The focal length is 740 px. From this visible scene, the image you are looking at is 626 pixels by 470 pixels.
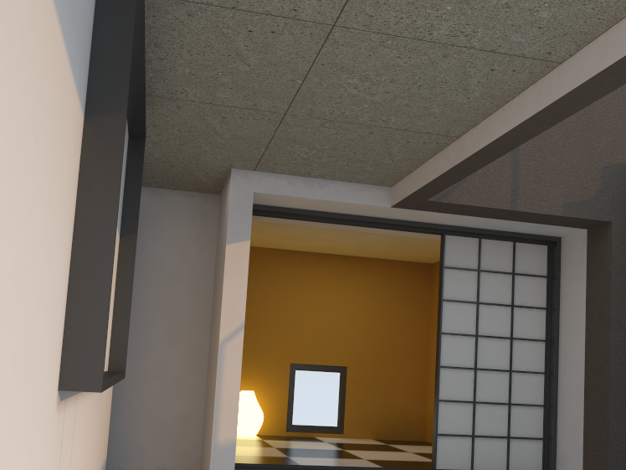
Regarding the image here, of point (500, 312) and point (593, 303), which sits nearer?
point (593, 303)

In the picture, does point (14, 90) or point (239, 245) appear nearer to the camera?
point (14, 90)

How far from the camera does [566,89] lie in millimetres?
3095

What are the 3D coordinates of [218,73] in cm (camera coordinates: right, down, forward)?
(-43, -74, 349)

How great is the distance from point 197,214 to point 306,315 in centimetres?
279

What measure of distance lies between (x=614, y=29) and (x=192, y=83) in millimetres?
1896

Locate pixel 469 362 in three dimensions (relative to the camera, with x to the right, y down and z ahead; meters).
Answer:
(1.22, 1.00, 5.72)

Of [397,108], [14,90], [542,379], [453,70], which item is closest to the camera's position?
[14,90]

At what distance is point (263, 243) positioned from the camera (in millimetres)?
8020

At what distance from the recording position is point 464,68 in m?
3.26

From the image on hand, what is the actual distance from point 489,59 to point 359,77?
594 millimetres

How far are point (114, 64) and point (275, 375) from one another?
637cm

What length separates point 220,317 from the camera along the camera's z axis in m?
4.92

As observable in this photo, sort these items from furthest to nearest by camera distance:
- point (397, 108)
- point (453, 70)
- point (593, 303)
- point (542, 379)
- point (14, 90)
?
point (542, 379)
point (593, 303)
point (397, 108)
point (453, 70)
point (14, 90)

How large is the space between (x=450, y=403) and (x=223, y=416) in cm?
186

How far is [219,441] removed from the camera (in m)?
4.76

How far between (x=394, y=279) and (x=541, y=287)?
274cm

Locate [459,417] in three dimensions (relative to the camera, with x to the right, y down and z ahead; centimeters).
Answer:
(114, 142, 563)

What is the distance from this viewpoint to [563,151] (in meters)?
5.32

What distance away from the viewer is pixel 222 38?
123 inches

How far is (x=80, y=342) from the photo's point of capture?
1875mm

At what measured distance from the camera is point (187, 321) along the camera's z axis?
223 inches

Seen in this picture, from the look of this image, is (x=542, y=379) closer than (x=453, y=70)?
No
